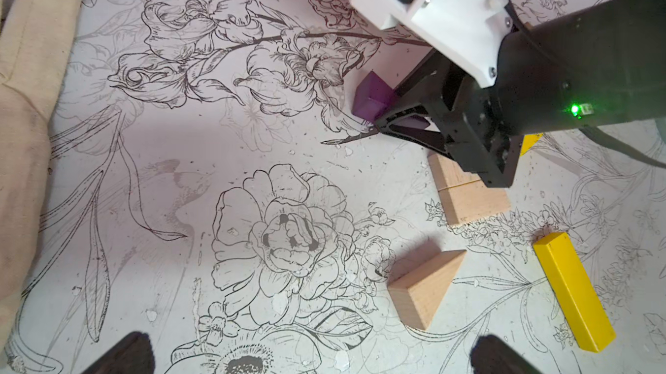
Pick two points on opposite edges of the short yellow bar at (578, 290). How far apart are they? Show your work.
Actual size ≈ 3.3 cm
Edges: (558, 300), (591, 284)
Size in pixels = sqrt((591 - 558)^2 + (300 - 284)^2) = 37 px
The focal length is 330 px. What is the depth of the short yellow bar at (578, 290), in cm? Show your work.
Depth = focal length * actual size / size in pixels = 330 * 3.3 / 37 = 29.4 cm
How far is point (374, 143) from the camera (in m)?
0.28
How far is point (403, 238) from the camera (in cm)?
26.7
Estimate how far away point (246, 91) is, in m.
0.26
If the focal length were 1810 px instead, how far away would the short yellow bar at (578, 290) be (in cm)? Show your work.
Depth = focal length * actual size / size in pixels = 1810 * 3.3 / 37 = 161.4 cm
